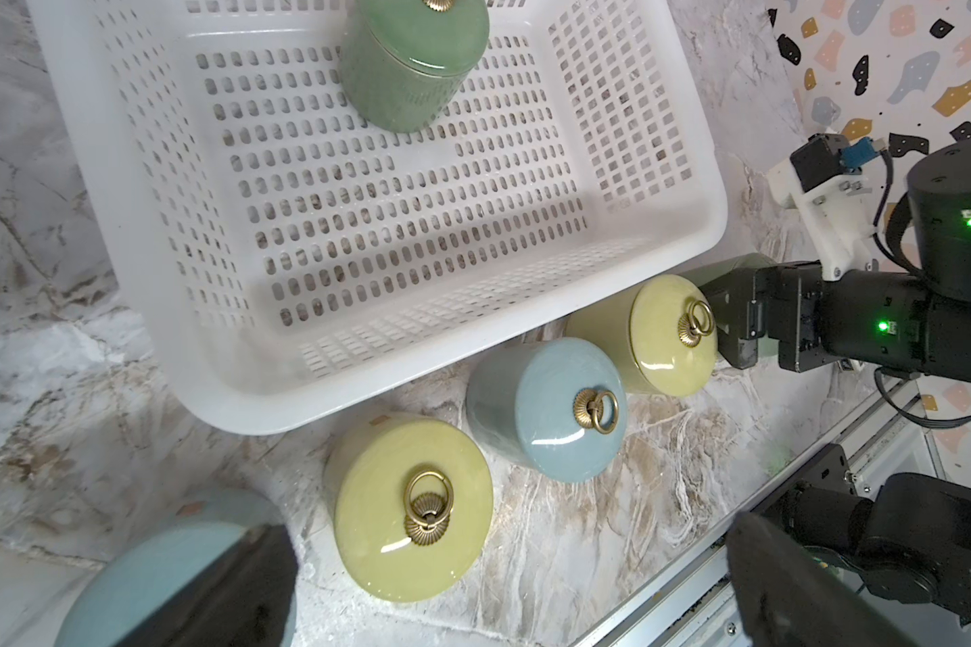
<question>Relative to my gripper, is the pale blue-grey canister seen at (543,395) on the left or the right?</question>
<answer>Right</answer>
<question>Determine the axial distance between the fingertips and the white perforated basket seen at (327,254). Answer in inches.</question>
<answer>8.3 in</answer>
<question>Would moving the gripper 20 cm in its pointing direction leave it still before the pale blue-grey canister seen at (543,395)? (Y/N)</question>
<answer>N</answer>
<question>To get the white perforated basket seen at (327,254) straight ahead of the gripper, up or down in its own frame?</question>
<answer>Down</answer>
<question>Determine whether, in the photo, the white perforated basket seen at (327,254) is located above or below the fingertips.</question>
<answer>Above</answer>
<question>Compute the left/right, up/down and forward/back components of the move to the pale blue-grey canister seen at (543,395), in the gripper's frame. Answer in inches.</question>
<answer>Right by 0.7 in, down by 3.2 in and forward by 5.6 in</answer>
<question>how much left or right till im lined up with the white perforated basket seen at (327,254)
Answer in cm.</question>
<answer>Left by 12.0 cm</answer>
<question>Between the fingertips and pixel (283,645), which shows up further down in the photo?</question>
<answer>Pixel (283,645)</answer>
